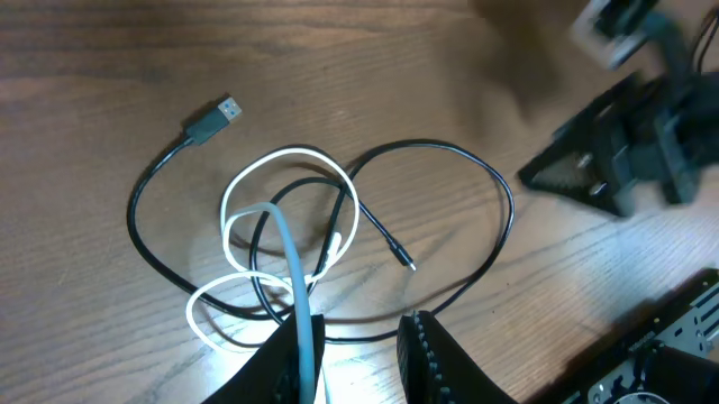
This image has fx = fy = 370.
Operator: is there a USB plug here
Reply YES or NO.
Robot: YES
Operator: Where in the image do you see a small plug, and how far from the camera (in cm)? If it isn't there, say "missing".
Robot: (401, 257), 31 centimeters
